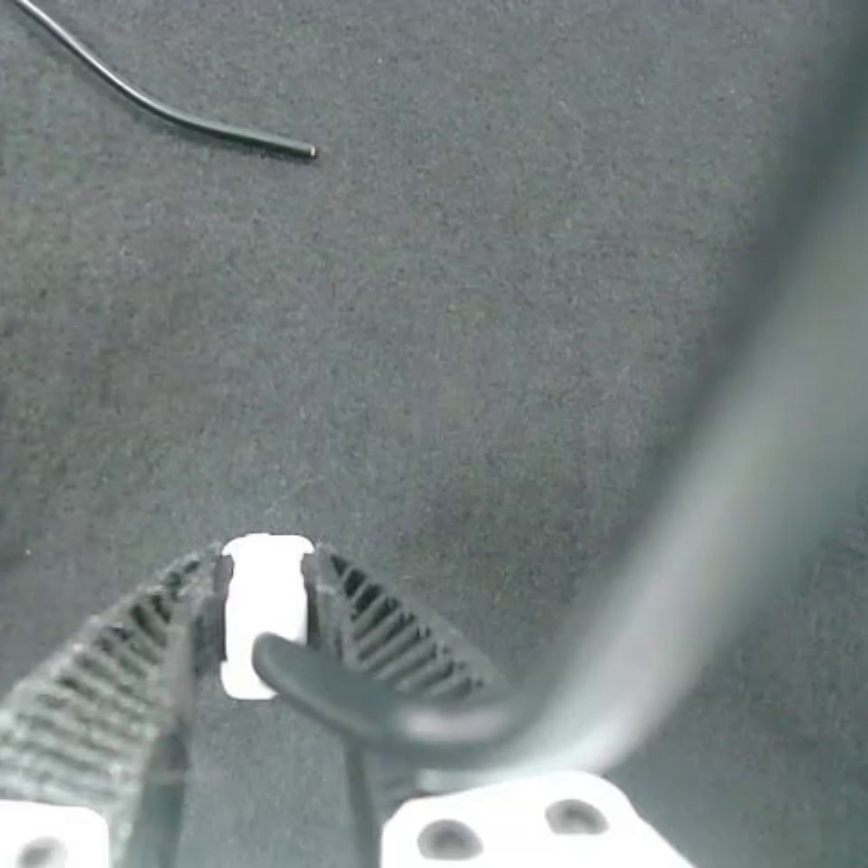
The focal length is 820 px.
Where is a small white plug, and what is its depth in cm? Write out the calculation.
Position in the image: (268, 588)
Endpoints: (225, 616), (309, 617)
Apparent span = sqrt((309 - 225)^2 + (617 - 616)^2) = 84 px
Real span: about 1.2 cm
Depth = focal length * real span / apparent span = 820 * 1.2 / 84 = 11.7 cm
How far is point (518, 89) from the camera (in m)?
0.217
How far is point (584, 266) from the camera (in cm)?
20.8
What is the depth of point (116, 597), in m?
0.190
